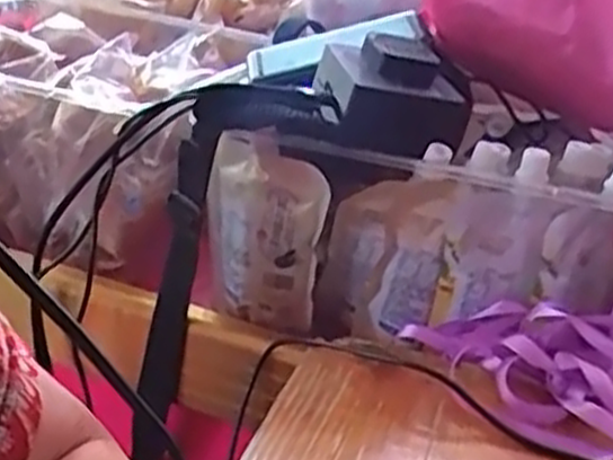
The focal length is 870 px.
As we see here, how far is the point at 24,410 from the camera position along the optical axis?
0.281m

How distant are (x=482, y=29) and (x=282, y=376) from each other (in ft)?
1.008

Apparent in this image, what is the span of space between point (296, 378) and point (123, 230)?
21.8 cm

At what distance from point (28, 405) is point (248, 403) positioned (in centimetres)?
27.8

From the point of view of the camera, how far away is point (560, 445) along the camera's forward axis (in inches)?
16.72

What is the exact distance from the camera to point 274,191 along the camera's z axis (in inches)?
22.10

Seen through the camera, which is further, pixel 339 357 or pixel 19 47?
pixel 19 47

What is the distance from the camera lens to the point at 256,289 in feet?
1.919

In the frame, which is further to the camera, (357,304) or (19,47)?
(19,47)

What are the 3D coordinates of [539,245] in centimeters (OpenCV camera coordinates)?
(14.2, 0.9, 53.8)

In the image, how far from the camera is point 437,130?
53.2cm

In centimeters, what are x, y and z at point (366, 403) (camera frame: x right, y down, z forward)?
(3.1, 9.0, 45.3)

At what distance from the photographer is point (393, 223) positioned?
55.4cm

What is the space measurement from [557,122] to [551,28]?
0.066 metres

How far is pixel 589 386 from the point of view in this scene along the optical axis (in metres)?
0.442

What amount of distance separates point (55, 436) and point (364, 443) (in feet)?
0.547

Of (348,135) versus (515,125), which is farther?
(515,125)

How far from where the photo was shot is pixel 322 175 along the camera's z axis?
53.9cm

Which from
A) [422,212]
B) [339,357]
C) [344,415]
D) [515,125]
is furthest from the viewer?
[515,125]

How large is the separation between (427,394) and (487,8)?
0.325 metres

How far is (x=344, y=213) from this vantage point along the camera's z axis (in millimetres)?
573

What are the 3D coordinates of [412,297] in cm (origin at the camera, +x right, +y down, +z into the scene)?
(6.8, 4.3, 55.8)

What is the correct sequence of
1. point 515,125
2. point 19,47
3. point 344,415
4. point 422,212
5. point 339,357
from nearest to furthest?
point 344,415 < point 339,357 < point 422,212 < point 515,125 < point 19,47
